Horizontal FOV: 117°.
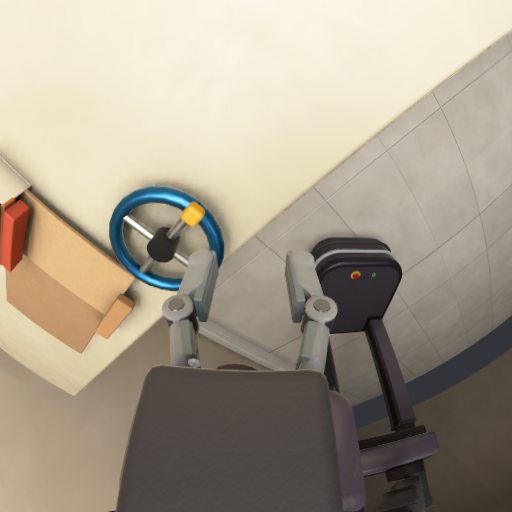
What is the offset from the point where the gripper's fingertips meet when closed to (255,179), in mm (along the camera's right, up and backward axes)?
(2, 80, -102)

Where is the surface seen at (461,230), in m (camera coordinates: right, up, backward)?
(1.350, 0.168, -1.247)

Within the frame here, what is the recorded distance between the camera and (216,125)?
19.2 centimetres

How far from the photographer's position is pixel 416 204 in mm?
1166

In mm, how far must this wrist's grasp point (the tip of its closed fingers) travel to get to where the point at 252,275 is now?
1366

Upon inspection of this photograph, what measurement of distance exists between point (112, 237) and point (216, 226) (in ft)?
0.37

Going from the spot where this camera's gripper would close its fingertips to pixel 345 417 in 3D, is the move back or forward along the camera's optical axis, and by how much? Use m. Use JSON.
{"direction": "back", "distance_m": 0.072}

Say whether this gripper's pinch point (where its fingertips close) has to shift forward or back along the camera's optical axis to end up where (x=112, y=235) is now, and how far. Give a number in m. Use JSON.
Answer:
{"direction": "forward", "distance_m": 0.108}

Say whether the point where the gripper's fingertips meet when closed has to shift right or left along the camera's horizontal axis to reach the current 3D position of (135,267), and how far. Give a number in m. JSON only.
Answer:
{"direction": "left", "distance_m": 0.133}

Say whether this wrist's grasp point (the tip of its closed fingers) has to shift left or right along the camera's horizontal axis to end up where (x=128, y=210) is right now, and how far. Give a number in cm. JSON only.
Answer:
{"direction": "left", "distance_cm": 11.8}

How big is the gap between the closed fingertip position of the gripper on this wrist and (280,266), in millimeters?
1326

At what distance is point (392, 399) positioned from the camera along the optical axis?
92.6 cm

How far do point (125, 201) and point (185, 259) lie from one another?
0.09 metres

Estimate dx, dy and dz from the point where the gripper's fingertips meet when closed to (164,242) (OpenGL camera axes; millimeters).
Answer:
(-85, 22, -109)

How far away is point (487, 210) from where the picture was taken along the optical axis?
1.14m

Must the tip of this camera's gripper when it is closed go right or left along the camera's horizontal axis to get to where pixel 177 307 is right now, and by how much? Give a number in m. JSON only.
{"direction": "left", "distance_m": 0.028}

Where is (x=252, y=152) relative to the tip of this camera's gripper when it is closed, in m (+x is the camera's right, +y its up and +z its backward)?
(-0.001, 0.100, -0.087)

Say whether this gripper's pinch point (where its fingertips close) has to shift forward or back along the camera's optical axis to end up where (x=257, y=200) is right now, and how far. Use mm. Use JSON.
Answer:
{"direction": "forward", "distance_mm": 115}

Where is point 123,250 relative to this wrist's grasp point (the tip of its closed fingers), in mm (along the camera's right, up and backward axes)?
(-141, 15, -124)

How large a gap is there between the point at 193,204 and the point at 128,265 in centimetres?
11.7
